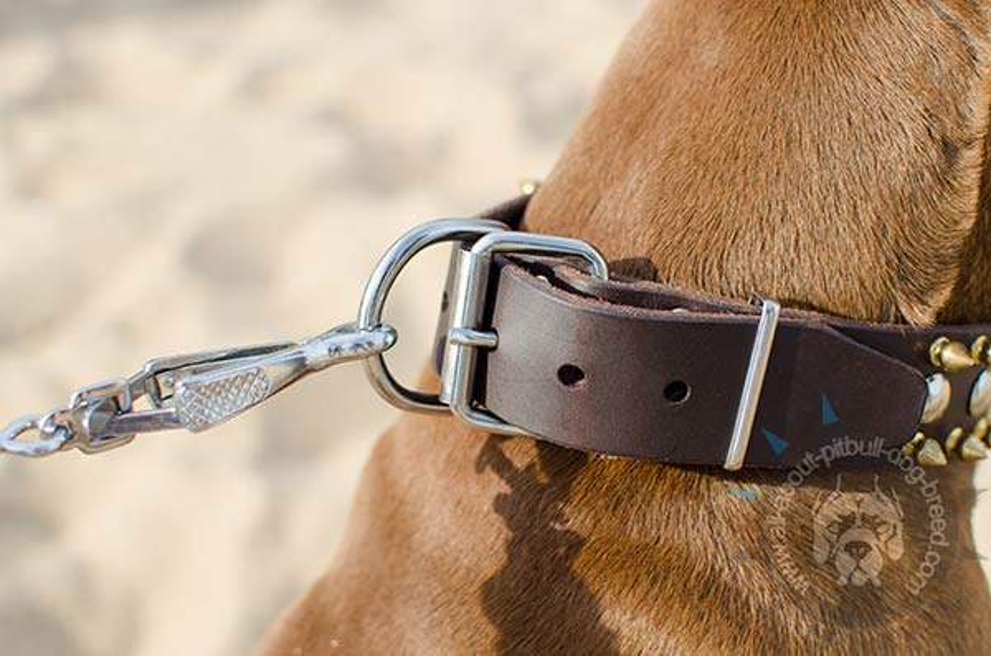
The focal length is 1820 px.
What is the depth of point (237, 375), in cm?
41.0
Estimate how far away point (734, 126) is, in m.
0.433
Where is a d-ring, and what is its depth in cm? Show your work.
Position in the image: (385, 286)
Endpoints: (380, 395), (436, 220)
Size in the image = sqrt((436 - 380)^2 + (395 - 220)^2) = 184 px
Physical size ≈ 4.4 cm
Depth = focal length * physical size / size in the image = 1820 * 4.4 / 184 = 43.5 cm
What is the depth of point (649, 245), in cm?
43.9
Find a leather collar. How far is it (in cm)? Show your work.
Position in the image: (702, 367)
Endpoints: (440, 337), (985, 407)
Size in the image = sqrt((985 - 440)^2 + (407 - 337)^2) = 549 px
Physical size ≈ 12.9 cm
Depth = focal length * physical size / size in the image = 1820 * 12.9 / 549 = 42.8 cm
